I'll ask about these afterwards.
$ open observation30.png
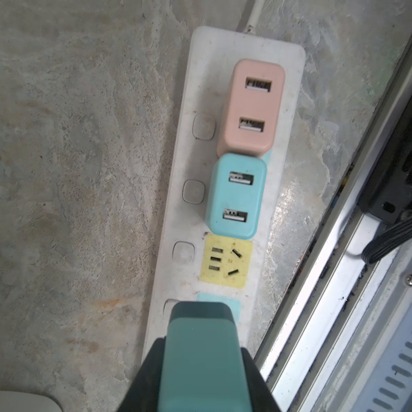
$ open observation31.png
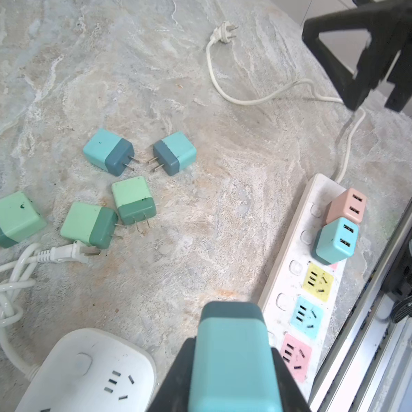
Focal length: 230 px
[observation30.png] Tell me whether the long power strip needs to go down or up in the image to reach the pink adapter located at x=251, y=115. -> Down
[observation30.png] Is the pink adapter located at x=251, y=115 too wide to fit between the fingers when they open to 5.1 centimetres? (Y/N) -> N
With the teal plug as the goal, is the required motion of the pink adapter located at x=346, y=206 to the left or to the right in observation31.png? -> Left
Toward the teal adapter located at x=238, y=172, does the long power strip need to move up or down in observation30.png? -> Down
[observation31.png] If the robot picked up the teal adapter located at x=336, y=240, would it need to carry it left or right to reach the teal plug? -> Left
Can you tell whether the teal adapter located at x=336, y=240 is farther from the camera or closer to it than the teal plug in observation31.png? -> Farther
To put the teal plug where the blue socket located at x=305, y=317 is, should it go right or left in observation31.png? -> Right
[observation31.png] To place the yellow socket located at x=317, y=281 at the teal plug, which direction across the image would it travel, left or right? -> Left
